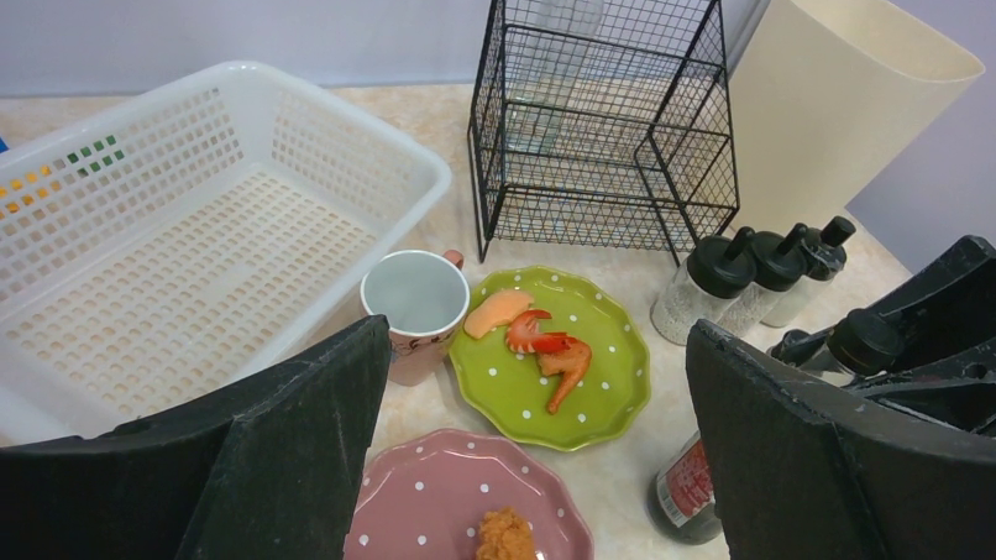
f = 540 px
To slide the bottle seen at (714, 275) until it touches the mug, which way, right or left, must the bottle seen at (714, 275) be pushed as seen in the image? Answer: Left.
Between the bottle seen at (714, 275) and the image centre, which has the larger pixel x-coordinate, the centre or the object? Answer: The object.
